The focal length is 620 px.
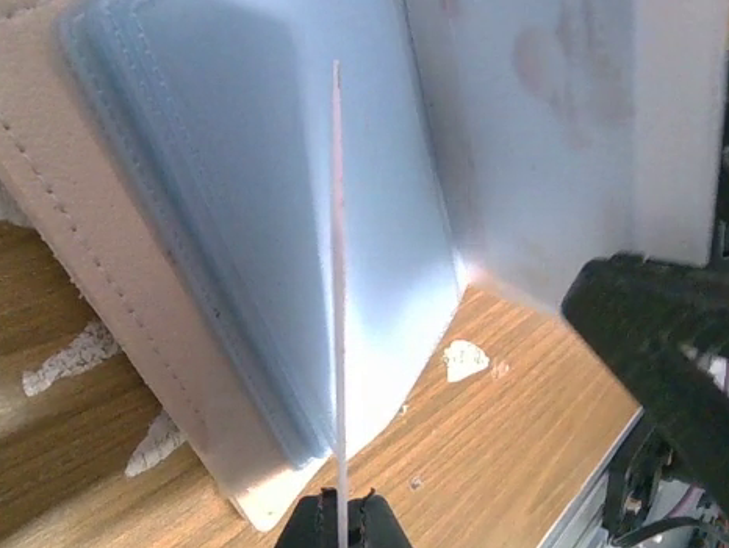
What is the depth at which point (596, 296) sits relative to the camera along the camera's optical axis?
0.106 m

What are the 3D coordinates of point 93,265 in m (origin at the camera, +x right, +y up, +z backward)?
(-0.038, 0.001, -0.085)

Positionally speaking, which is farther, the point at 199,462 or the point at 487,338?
the point at 487,338

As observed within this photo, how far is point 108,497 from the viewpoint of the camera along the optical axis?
0.321 ft

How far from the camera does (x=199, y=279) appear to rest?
0.319ft

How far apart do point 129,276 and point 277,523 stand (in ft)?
0.238

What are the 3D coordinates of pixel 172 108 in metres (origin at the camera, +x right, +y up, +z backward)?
(-0.026, 0.022, -0.084)

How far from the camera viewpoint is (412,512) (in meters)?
0.181

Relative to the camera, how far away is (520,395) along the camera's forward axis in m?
0.228

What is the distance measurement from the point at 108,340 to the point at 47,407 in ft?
0.043

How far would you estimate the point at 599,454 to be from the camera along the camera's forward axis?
0.335m

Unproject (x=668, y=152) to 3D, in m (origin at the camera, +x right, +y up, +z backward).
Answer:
(0.045, 0.018, -0.093)

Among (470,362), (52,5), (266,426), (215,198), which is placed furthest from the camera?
(470,362)

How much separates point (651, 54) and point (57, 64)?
0.077 m

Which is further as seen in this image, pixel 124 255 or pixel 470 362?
pixel 470 362

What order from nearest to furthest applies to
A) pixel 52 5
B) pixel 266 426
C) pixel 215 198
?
pixel 52 5, pixel 215 198, pixel 266 426

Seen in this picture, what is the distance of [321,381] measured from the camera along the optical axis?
12.0 cm

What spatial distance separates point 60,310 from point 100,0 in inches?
1.64

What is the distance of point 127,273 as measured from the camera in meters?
0.088

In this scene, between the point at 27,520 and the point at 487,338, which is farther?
the point at 487,338

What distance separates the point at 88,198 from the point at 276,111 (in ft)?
0.103

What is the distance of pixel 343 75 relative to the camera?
0.344 ft
